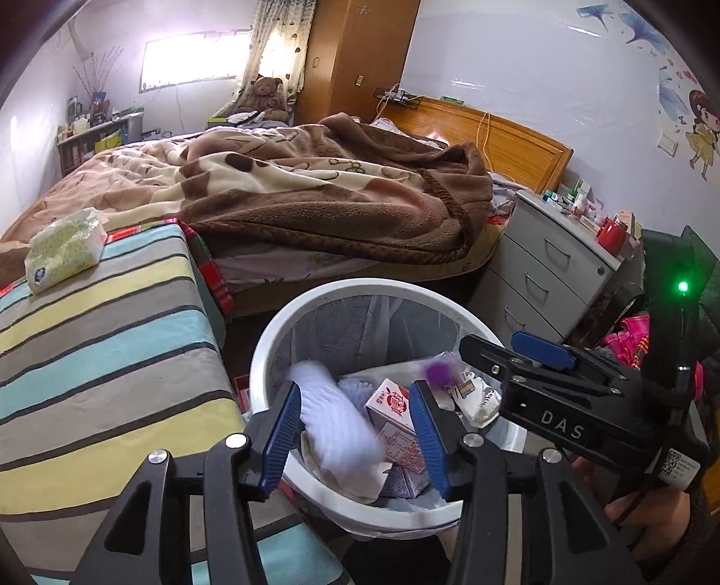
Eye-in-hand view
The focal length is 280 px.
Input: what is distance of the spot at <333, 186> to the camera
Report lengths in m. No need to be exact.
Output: Roughly 0.63 m
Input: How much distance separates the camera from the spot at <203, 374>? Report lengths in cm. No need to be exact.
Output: Roughly 18 cm
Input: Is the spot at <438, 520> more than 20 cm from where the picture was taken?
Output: No
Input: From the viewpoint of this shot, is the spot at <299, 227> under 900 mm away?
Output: Yes
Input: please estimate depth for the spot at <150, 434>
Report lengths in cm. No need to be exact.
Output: Roughly 14 cm
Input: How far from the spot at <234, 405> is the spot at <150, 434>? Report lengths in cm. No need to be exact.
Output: Roughly 7 cm
